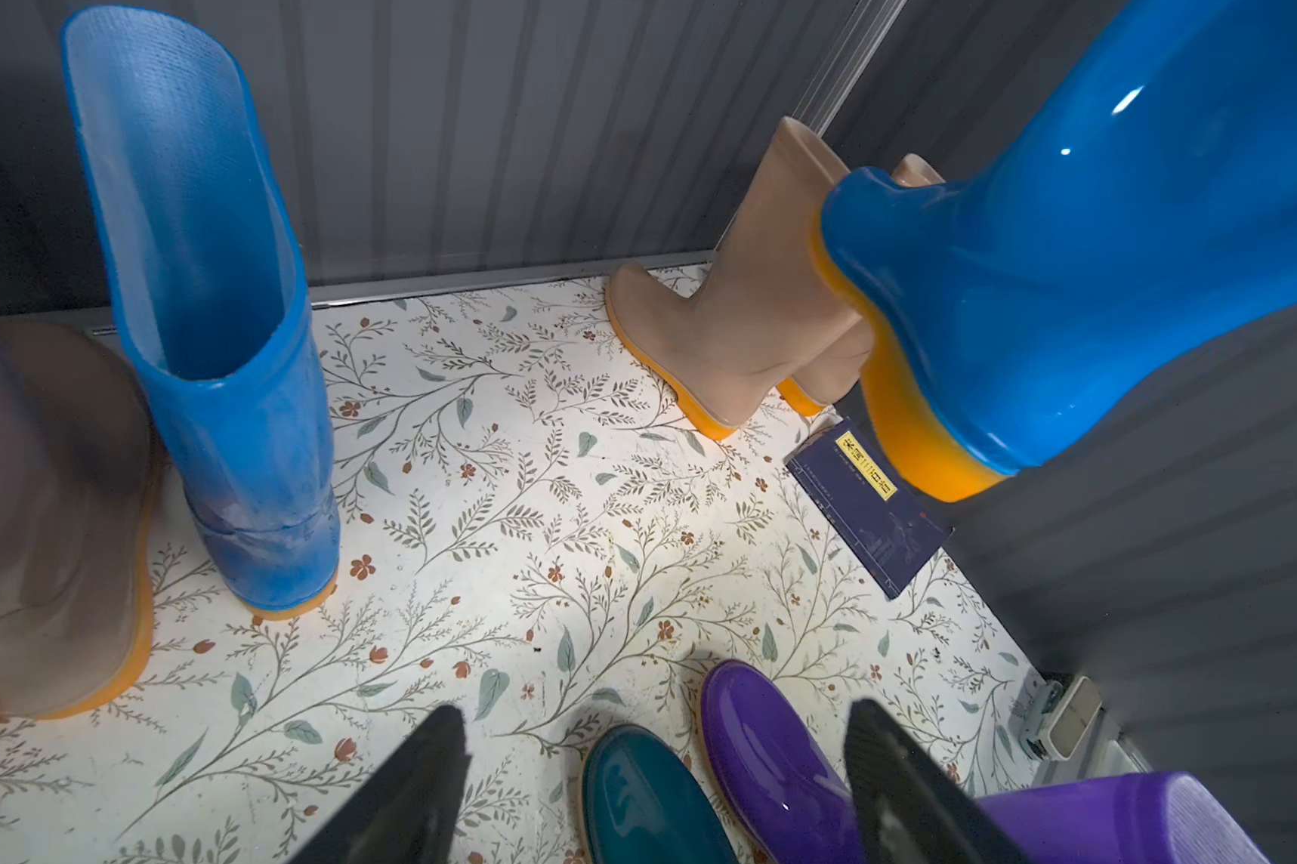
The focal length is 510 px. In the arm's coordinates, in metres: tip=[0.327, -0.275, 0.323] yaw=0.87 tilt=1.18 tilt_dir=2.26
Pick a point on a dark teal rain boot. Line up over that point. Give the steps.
Dark teal rain boot: pixel (655, 837)
Where the gripper would land: (454, 828)
Offset right in the picture ≈ 0.115 m
Offset up in the picture ≈ -0.004 m
Picture right, in the arm's axes = (cos(yaw), sin(yaw)) = (cos(0.87), sin(0.87)) = (0.645, 0.764)
Picture up, in the arm's axes = (-sin(yaw), cos(yaw)) = (-0.764, 0.645)
Move = offset right · picture right + offset up · picture up = 0.115 · (0.645, 0.764) + (-0.004) · (-0.764, 0.645) = (0.077, 0.085) m
New position = tip + move = (0.327, -0.275) + (0.077, 0.085) = (0.404, -0.190) m
Distance to move = √(0.077² + 0.085²) = 0.115 m
Lined up to begin with (within 0.02 m)? 0.115 ≥ 0.02, so no
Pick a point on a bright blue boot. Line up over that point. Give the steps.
Bright blue boot: pixel (267, 471)
Where the gripper would land: (454, 828)
Offset right in the picture ≈ -0.109 m
Offset up in the picture ≈ 0.082 m
Picture right, in the arm's axes = (cos(yaw), sin(yaw)) = (cos(0.87), sin(0.87)) = (0.645, 0.764)
Picture up, in the arm's axes = (-sin(yaw), cos(yaw)) = (-0.764, 0.645)
Move = offset right · picture right + offset up · picture up = -0.109 · (0.645, 0.764) + 0.082 · (-0.764, 0.645) = (-0.133, -0.030) m
New position = tip + move = (0.327, -0.275) + (-0.133, -0.030) = (0.194, -0.305) m
Distance to move = √((-0.133)² + (-0.030)²) = 0.136 m
Lined up to begin with (within 0.02 m)? 0.136 ≥ 0.02, so no
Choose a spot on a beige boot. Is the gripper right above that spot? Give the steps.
Beige boot: pixel (730, 339)
Where the gripper would land: (454, 828)
Offset right in the picture ≈ 0.164 m
Offset up in the picture ≈ 0.369 m
Picture right, in the arm's axes = (cos(yaw), sin(yaw)) = (cos(0.87), sin(0.87)) = (0.645, 0.764)
Picture up, in the arm's axes = (-sin(yaw), cos(yaw)) = (-0.764, 0.645)
Move = offset right · picture right + offset up · picture up = 0.164 · (0.645, 0.764) + 0.369 · (-0.764, 0.645) = (-0.176, 0.363) m
New position = tip + move = (0.327, -0.275) + (-0.176, 0.363) = (0.151, 0.088) m
Distance to move = √((-0.176)² + 0.363²) = 0.403 m
Lined up (within 0.02 m)? 0.403 ≥ 0.02, so no
